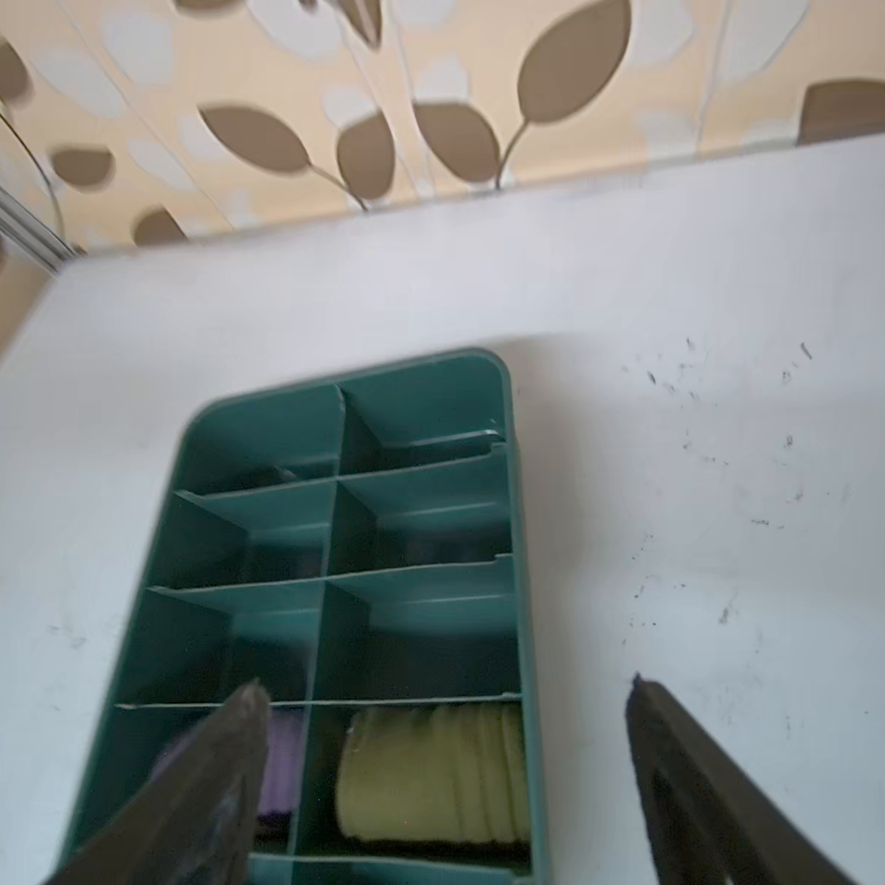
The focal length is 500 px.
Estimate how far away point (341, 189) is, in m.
0.57
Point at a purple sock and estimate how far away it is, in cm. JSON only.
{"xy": [282, 765], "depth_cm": 7.5}
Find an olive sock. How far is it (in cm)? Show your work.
Position in the image: (430, 772)
Edges: (335, 780), (526, 773)
Apparent span = sqrt((526 - 335)^2 + (780 - 773)^2) = 191 px
True span: about 9.1 cm
Distance from the camera = focal length * true span / apparent span = 500 * 9.1 / 191 = 23.8 cm
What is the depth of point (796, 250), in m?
0.37
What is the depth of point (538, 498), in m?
0.34
